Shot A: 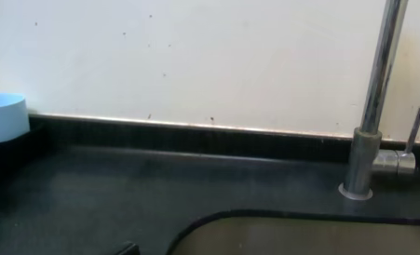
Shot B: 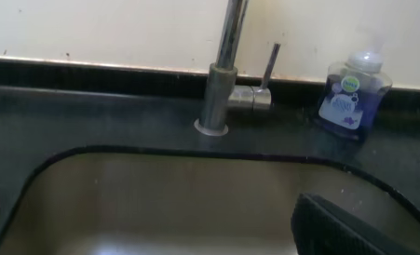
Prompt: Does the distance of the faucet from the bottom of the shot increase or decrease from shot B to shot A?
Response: decrease

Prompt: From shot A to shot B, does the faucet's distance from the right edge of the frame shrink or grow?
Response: grow

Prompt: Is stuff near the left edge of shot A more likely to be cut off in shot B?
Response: yes

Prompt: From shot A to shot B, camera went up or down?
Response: down

